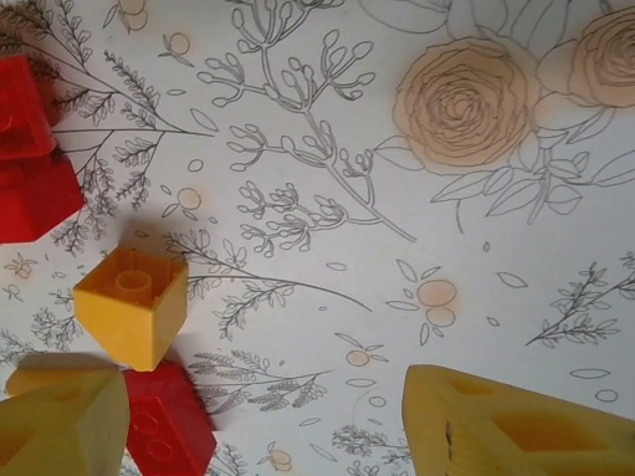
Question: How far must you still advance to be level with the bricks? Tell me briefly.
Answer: Approx. 6.8 cm.

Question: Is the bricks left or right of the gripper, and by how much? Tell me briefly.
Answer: Just about 4.5 cm to the left.

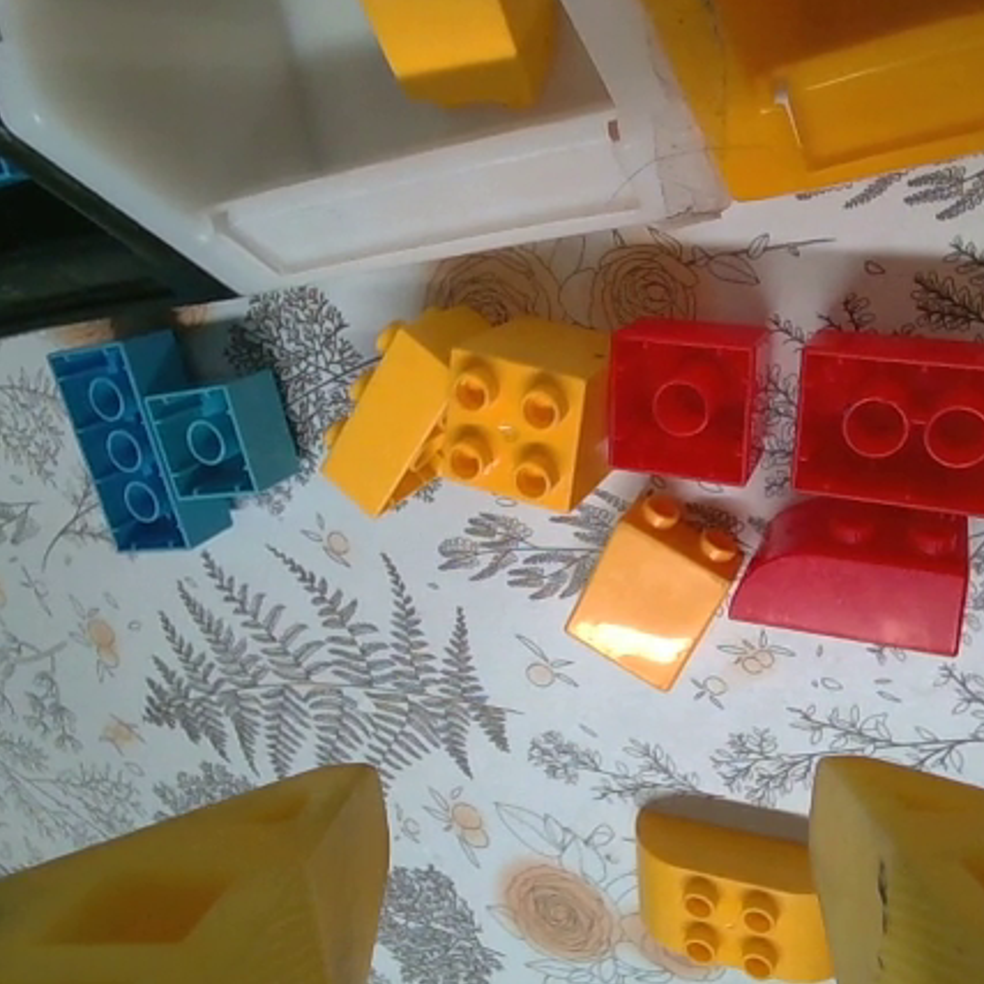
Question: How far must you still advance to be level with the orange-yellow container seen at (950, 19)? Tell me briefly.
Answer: Approx. 8.2 cm.

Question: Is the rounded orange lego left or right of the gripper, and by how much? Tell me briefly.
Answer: Just about 3.8 cm to the right.

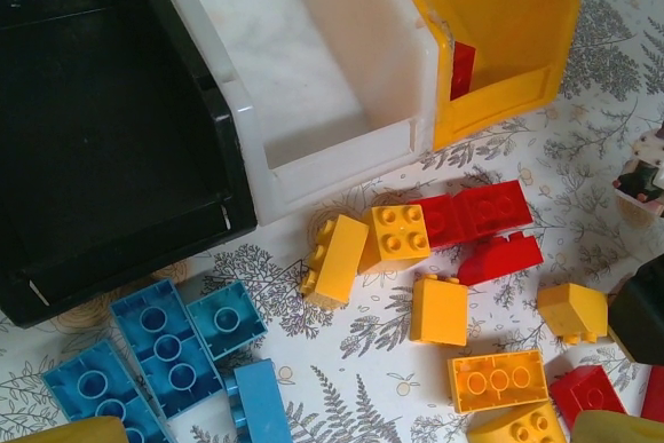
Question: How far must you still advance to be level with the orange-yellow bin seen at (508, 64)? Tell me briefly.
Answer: Approx. 29.6 cm.

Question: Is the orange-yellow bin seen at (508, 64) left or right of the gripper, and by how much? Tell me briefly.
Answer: Just about 12.3 cm to the right.

